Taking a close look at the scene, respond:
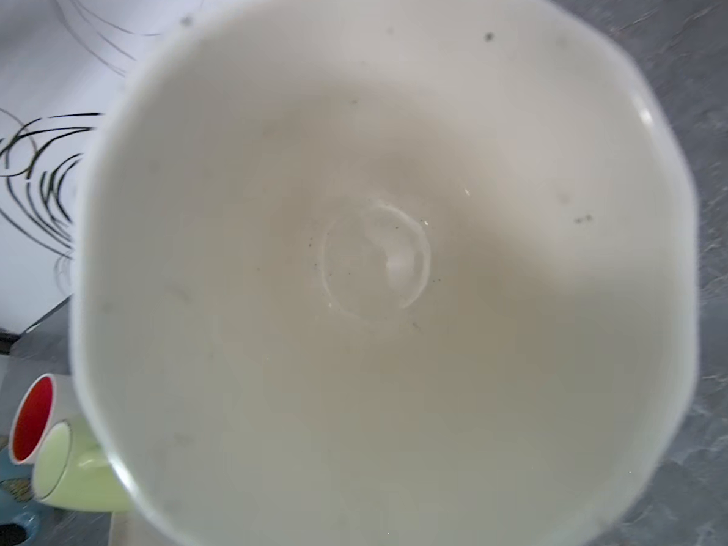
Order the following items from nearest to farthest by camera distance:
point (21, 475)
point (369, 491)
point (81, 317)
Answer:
point (81, 317) → point (369, 491) → point (21, 475)

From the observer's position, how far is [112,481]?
369 mm

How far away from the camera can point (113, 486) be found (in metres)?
0.37

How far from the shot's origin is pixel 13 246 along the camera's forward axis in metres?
0.67

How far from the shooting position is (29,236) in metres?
0.66

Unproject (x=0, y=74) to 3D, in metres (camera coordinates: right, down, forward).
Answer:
(-0.391, -0.201, 0.456)

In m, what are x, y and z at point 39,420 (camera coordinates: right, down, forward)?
(-0.362, 0.153, 0.491)

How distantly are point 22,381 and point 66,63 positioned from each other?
0.52 meters

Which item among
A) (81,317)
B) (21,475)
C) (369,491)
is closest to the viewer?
(81,317)

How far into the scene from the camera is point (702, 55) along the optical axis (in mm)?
263

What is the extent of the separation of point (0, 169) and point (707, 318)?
2.493 ft

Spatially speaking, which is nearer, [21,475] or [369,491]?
[369,491]

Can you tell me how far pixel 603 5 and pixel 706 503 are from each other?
33.7 cm

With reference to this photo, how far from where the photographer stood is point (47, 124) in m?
0.51

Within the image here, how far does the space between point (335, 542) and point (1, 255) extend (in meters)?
0.84

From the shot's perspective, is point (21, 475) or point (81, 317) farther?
point (21, 475)

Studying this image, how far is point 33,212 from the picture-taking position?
620 millimetres

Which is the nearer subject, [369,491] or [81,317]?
[81,317]

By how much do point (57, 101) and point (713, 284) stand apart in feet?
2.12

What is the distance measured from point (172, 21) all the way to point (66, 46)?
0.380 feet

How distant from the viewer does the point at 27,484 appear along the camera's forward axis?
499mm

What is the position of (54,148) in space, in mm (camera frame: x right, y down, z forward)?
(-393, -150, 539)

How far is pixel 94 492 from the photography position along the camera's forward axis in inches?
14.47
